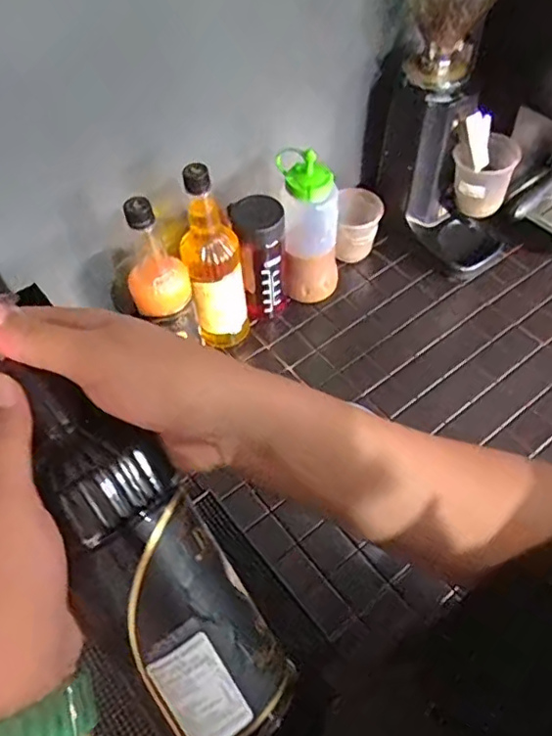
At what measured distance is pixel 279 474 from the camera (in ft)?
0.93

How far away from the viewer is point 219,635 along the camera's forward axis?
259 mm

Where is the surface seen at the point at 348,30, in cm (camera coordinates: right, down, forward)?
(10.1, -46.7, 80.4)

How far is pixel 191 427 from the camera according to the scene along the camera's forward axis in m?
0.26

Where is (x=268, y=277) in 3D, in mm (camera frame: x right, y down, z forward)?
(-10, -127, 813)

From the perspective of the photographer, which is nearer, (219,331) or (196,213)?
(196,213)

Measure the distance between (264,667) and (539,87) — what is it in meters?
0.86

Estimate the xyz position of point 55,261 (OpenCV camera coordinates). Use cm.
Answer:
(-40.6, -19.5, 106.7)

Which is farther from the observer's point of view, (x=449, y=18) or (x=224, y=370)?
(x=449, y=18)

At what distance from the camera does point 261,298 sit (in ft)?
2.78

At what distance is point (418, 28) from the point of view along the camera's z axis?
75.4cm

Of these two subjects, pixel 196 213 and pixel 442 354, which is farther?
pixel 442 354

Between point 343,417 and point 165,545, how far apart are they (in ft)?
0.34

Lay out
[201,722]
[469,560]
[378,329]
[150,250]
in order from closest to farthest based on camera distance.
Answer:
[201,722] → [469,560] → [150,250] → [378,329]

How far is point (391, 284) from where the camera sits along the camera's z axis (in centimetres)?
93.1

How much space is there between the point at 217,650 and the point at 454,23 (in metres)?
0.78

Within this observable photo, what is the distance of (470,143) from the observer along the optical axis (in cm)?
81.0

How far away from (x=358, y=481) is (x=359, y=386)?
0.55 m

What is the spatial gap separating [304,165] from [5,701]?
0.67 meters

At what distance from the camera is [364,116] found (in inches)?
35.57

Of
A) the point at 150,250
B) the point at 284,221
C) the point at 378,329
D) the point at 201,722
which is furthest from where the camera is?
the point at 378,329

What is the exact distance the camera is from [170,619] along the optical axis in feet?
0.86

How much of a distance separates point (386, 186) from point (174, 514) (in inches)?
30.05
